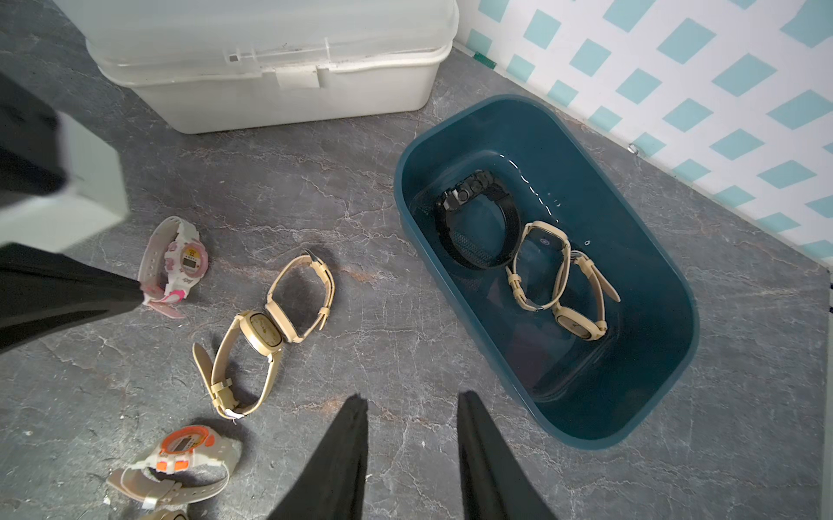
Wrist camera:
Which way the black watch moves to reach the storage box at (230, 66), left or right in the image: left.
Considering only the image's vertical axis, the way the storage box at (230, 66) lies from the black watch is up.
